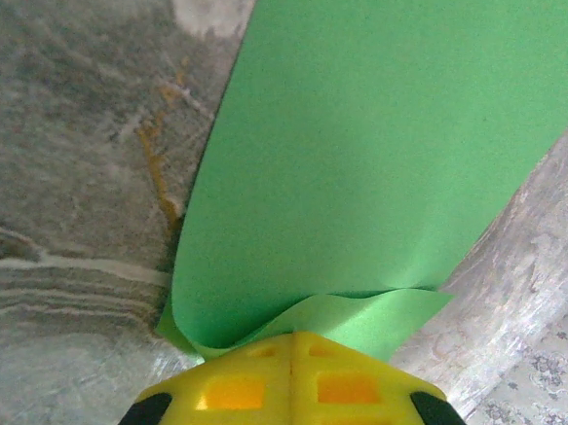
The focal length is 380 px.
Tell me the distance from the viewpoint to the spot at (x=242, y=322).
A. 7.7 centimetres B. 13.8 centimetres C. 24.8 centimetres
A
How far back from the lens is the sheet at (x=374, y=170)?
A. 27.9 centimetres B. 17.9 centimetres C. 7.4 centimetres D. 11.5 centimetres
C
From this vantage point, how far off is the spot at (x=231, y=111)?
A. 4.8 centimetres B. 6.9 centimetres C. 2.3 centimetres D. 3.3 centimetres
A
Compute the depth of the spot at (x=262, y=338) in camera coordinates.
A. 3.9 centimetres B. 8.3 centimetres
B
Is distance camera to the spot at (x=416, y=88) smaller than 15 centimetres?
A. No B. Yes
B
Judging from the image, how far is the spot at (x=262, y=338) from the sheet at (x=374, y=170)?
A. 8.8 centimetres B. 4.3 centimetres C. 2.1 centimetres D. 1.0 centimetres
B
